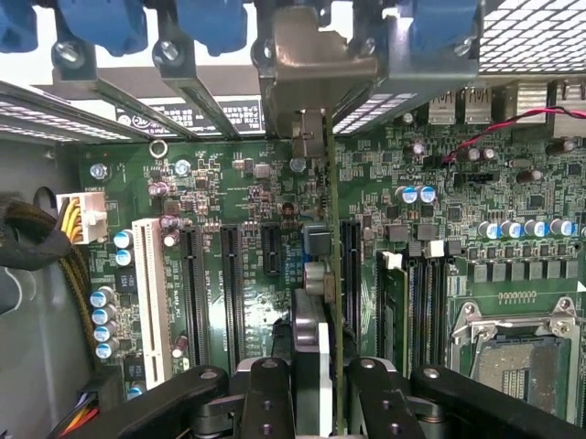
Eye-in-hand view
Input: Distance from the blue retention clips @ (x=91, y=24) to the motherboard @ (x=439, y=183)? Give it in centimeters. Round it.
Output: roughly 17 cm
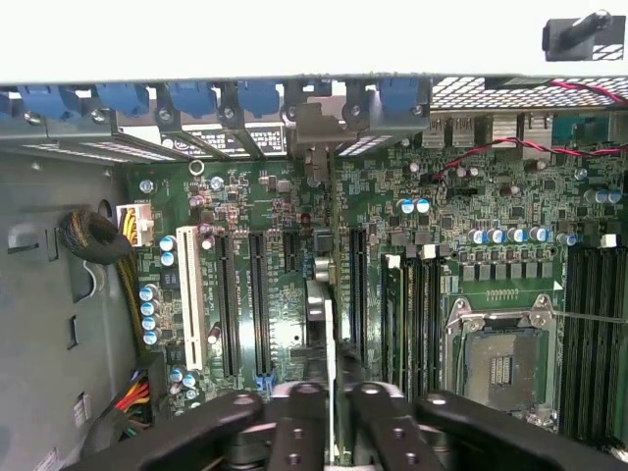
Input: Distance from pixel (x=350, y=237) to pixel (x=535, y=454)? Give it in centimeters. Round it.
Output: roughly 17 cm
